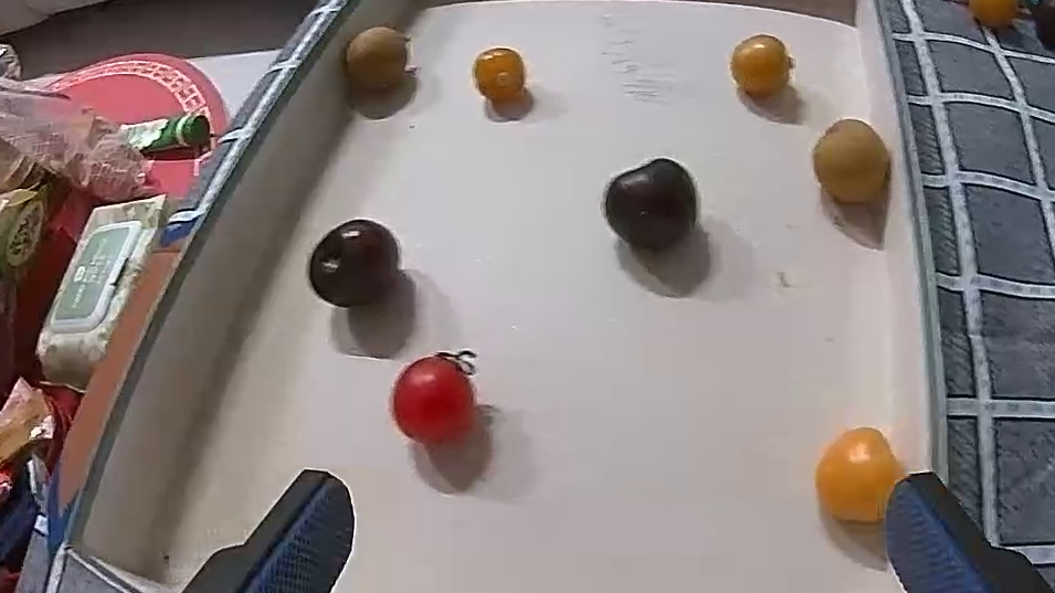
From the camera's view, to reach the white tray at 613,574, which way must the small red tomato at 430,400 travel horizontally?
right
From this view, does the small red tomato at 430,400 appear narrower than 52 mm? Answer yes or no.
yes
Which direction on screen, down or up, brings the small red tomato at 430,400 to the white tray at 613,574?
down
